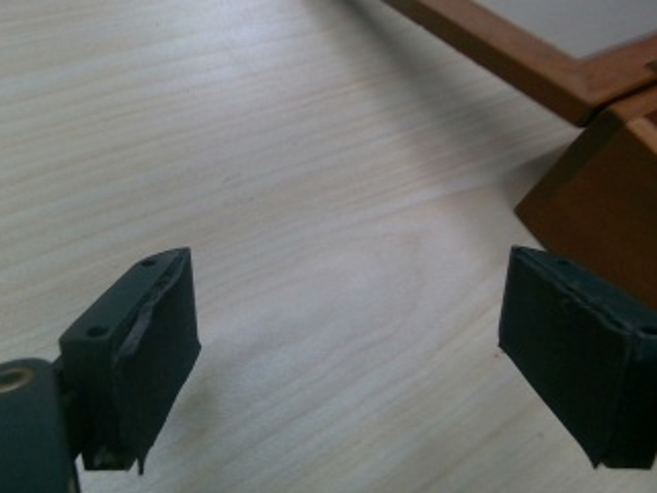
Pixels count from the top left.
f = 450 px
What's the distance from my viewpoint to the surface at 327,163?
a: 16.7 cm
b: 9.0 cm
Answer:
a
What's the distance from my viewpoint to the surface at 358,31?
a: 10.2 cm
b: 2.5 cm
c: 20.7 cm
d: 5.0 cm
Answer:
c
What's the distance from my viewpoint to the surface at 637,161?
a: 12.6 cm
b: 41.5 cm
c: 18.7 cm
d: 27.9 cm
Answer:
a
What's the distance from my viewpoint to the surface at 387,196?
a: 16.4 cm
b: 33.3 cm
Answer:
a
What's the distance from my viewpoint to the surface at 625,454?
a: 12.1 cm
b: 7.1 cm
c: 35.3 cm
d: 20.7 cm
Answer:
b
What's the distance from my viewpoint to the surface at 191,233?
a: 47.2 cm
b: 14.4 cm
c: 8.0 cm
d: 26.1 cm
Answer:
b
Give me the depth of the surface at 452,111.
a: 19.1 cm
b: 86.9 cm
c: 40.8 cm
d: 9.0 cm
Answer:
a
